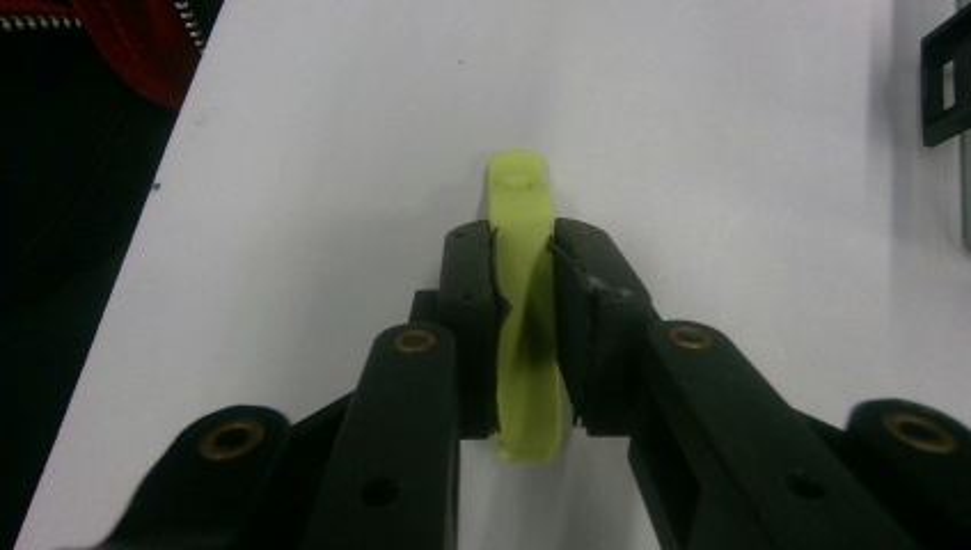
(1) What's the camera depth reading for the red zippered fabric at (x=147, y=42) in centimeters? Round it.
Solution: Its depth is about 13 cm.
